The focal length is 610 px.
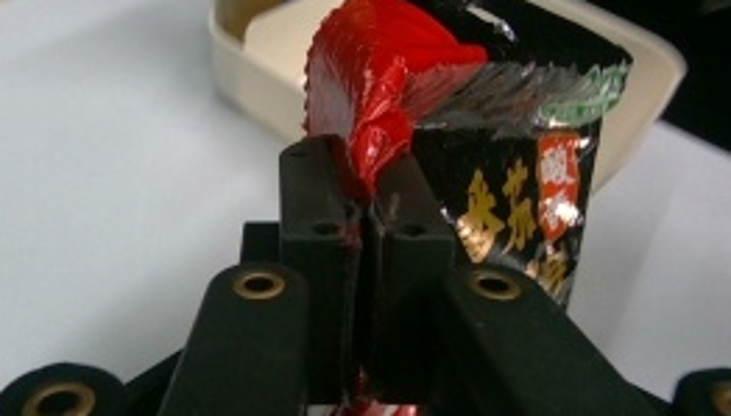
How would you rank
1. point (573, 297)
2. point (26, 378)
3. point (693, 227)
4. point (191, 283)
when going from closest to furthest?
point (26, 378) < point (191, 283) < point (573, 297) < point (693, 227)

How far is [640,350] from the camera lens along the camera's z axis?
1.067ft

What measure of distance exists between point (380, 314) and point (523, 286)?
18mm

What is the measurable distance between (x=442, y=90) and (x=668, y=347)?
0.266m

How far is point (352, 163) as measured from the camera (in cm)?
9.8

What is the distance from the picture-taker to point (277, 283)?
0.074 m

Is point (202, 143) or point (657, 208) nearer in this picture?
point (202, 143)

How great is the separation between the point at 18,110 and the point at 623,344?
349 mm

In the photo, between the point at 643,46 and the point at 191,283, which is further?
the point at 643,46

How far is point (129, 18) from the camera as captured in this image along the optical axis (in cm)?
40.3

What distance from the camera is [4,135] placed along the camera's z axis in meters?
0.309

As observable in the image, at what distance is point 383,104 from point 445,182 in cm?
3.9

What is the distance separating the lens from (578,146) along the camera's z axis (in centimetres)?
16.9

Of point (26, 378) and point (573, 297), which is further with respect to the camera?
point (573, 297)

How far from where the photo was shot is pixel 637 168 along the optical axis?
42.5cm

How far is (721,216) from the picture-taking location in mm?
413

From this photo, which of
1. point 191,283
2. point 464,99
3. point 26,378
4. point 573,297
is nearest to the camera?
point 26,378

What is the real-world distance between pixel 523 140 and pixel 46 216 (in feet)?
0.777

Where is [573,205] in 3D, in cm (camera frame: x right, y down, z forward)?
(5.5, -0.1, 17.0)

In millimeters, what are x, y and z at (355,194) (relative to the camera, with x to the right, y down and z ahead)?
(-2, -2, 94)

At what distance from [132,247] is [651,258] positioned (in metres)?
0.288

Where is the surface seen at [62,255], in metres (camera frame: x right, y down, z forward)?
(-0.144, 0.023, 0.273)

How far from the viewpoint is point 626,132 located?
1.080 feet
